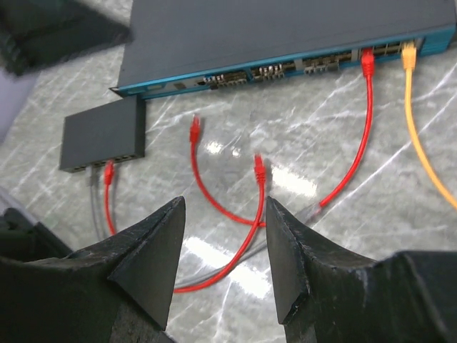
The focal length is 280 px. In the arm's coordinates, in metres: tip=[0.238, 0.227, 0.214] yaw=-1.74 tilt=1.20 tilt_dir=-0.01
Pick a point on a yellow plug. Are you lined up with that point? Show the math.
Yellow plug: pixel (408, 50)
Where the gripper would land, going straight down: (296, 232)
Offset right in the image ≈ 0.140 m
Offset up in the image ≈ 0.188 m
Image right, in the arm's axes = (cos(yaw), sin(yaw)) = (cos(-1.74), sin(-1.74)) = (-0.168, -0.986)
Image up, in the arm's axes = (-sin(yaw), cos(yaw)) = (0.986, -0.168)
Move = offset right × image right + offset up × image up = 0.140 × (-0.168, -0.986) + 0.188 × (0.986, -0.168) = (0.162, -0.170) m
Goal = tip + move = (0.238, 0.227) + (0.162, -0.170) = (0.400, 0.057) m
Distance to move = √(0.162² + (-0.170)²) = 0.235 m
Lined up (within 0.02 m)? 0.235 ≥ 0.02, so no
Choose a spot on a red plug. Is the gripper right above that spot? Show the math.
Red plug: pixel (196, 123)
Where the gripper would land, going straight down: (296, 232)
Offset right in the image ≈ -0.132 m
Offset up in the image ≈ 0.157 m
Image right, in the arm's axes = (cos(yaw), sin(yaw)) = (cos(-1.74), sin(-1.74)) = (-0.168, -0.986)
Image up, in the arm's axes = (-sin(yaw), cos(yaw)) = (0.986, -0.168)
Move = offset right × image right + offset up × image up = -0.132 × (-0.168, -0.986) + 0.157 × (0.986, -0.168) = (0.177, 0.104) m
Goal = tip + move = (0.238, 0.227) + (0.177, 0.104) = (0.415, 0.331) m
Distance to move = √(0.177² + 0.104²) = 0.205 m
Lined up (within 0.02 m)? 0.205 ≥ 0.02, so no
